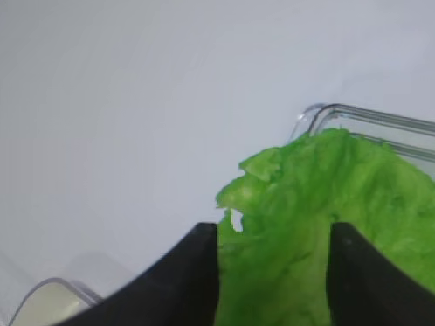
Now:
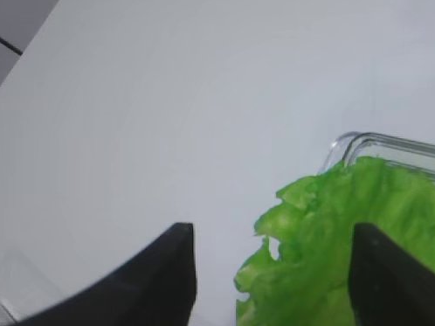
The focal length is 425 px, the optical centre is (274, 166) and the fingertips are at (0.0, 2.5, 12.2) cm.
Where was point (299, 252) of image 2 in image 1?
[261, 224]
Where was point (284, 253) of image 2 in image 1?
[246, 225]
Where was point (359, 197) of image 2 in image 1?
[322, 168]
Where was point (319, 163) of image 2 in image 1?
[286, 134]
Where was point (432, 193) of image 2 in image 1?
[396, 165]
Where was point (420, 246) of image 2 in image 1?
[383, 217]
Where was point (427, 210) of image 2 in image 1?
[390, 181]
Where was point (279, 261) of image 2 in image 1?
[241, 233]
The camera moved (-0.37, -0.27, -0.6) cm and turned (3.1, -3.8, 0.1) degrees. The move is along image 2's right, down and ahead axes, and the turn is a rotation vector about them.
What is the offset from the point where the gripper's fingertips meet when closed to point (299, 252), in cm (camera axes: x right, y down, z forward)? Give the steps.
Match in image 1: (261, 224)
Lens distortion: small, but the parallax is too slight for a reliable depth
Depth ≈ 14.7 cm
Right of the camera = (x - centre x) × depth / focal length = (299 - 274) × 14.7 / 425 = 0.9 cm
Down from the camera = (y - centre y) × depth / focal length = (252 - 166) × 14.7 / 425 = 3.0 cm
From the fingertips = (right, down, depth) - fingertips = (0.9, 3.0, 14.7) - (0.0, 2.5, 12.2) = (0.9, 0.5, 2.5) cm
Between the fingers? no
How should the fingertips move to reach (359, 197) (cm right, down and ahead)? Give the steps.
Match in image 1: (322, 168)
Lens distortion: small
Corrected for the turn = (322, 168) rotated by (-3.1, 3.8, -0.1) degrees = (351, 191)
Shift in x = 351 - 359 = -8 px, too small to triangulate
Depth ≈ 15.9 cm
Right of the camera = (x - centre x) × depth / focal length = (359 - 274) × 15.9 / 425 = 3.2 cm
Down from the camera = (y - centre y) × depth / focal length = (197 - 166) × 15.9 / 425 = 1.2 cm
From the fingertips = (right, down, depth) - fingertips = (3.2, 1.2, 15.9) - (0.0, 2.5, 12.2) = (3.2, -1.3, 3.7) cm
Between the fingers? no
